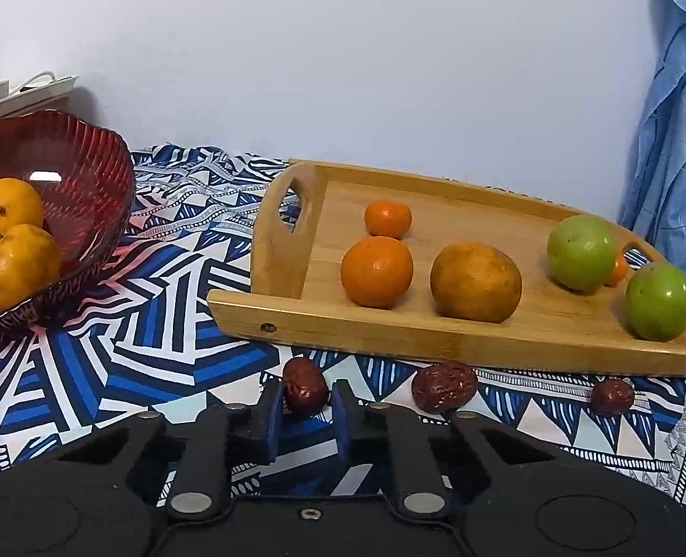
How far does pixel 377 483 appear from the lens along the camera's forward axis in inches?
5.65

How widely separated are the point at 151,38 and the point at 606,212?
0.821 metres

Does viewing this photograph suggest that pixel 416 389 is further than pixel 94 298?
No

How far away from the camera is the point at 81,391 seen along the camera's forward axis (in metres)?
0.161

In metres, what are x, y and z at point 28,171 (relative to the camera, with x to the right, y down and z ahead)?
(-0.258, -0.093, 0.245)

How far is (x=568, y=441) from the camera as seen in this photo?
0.537 ft

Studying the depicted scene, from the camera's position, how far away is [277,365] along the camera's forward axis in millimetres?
191

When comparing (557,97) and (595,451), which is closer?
(595,451)

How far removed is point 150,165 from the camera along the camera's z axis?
1.608ft

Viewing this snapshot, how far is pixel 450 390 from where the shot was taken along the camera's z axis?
0.550 feet

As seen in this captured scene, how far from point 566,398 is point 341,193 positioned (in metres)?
0.264

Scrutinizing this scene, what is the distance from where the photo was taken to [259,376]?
18.4cm

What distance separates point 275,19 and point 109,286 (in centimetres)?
42.2

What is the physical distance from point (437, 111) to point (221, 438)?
0.556 meters

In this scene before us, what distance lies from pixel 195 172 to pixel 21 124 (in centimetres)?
20.1

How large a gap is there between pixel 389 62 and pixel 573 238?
1.226ft

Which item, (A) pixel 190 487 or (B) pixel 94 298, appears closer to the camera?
(A) pixel 190 487

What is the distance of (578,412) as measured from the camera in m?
0.180

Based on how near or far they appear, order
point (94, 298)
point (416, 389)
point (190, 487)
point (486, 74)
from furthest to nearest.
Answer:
point (486, 74)
point (94, 298)
point (416, 389)
point (190, 487)

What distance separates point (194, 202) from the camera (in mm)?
345

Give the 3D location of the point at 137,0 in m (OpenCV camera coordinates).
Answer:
(-0.279, -0.400, 0.404)

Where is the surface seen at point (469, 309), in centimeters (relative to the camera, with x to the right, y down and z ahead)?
(6.4, 1.5, 19.4)

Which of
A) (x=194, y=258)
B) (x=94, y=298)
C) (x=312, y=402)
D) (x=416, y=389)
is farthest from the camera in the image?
(x=194, y=258)
